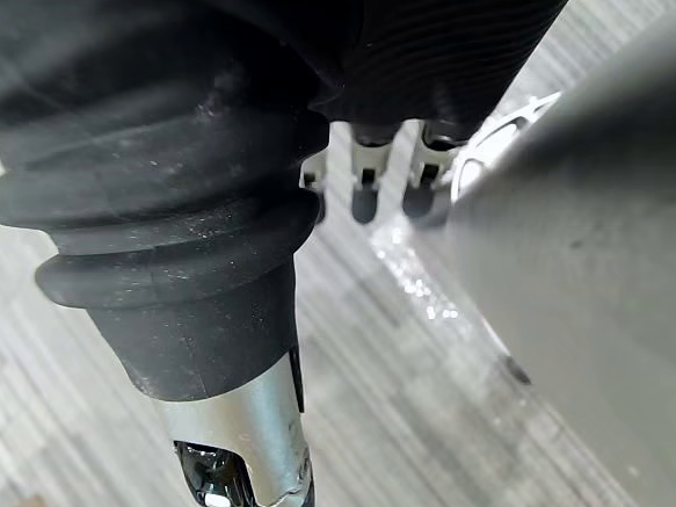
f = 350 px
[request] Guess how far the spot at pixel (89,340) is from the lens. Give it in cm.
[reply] It's about 71.5 centimetres away.
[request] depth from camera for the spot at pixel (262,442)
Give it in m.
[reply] 0.069 metres.
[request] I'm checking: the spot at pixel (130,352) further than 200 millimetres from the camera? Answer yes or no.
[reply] no
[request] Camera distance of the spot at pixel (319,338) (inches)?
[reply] Around 25.0 inches.
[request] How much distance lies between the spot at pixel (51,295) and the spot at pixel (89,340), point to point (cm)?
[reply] My estimate is 83.5 centimetres.
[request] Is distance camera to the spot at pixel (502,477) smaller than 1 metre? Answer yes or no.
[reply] yes
